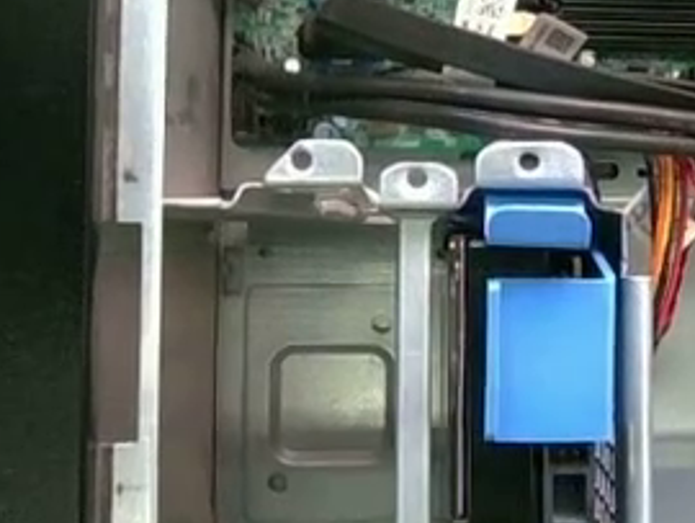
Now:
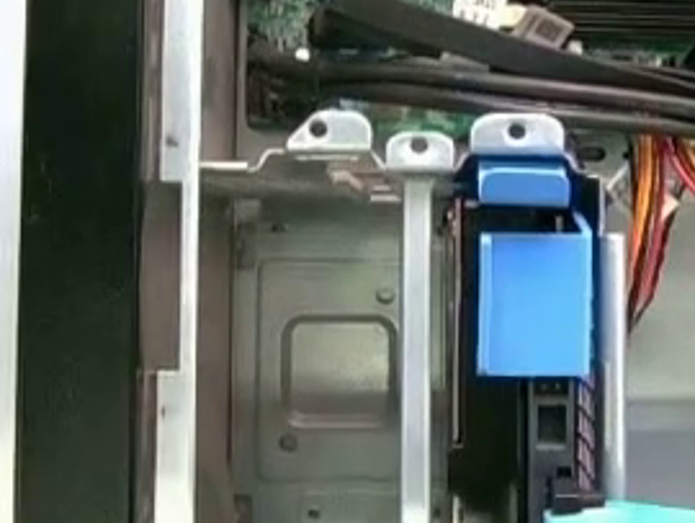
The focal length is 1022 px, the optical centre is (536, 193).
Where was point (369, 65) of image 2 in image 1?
[363, 79]
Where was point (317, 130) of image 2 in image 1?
[301, 161]
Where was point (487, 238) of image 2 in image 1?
[496, 284]
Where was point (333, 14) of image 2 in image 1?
[324, 22]
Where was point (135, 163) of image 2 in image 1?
[86, 201]
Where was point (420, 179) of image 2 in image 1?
[418, 216]
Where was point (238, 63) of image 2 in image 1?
[222, 75]
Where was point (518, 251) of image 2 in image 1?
[531, 298]
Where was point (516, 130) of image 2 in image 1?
[528, 159]
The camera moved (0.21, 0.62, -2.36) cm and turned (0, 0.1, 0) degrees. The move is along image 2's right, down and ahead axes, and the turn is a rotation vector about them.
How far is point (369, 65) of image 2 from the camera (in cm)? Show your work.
Same point in image 1: (363, 79)
Lens distortion: small
Corrected for the turn = (363, 79) rotated by (0, -0.1, 0) degrees = (361, 79)
Parallax in y = 79 - 65 = 14 px
Pixels from centre = 79 - 193 = -114 px
Depth = (focal length · move down - pixels from centre · move ahead) / parallax = (1022 · 0.62 - (-114) · (-2.36)) / 14 = (633.64 - 269.04) / 14 = 364.6 / 14 = 26.0 cm
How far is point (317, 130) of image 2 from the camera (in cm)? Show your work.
Same point in image 1: (301, 161)
Lens distortion: small
Corrected for the turn = (301, 161) rotated by (0, -0.1, 0) degrees = (299, 161)
Parallax in y = 161 - 130 = 31 px
Pixels from centre = 161 - 193 = -32 px
Depth = (focal length · move down - pixels from centre · move ahead) / parallax = (1022 · 0.62 - (-32) · (-2.36)) / 31 = (633.64 - 75.52) / 31 = 558.12 / 31 = 18.0 cm
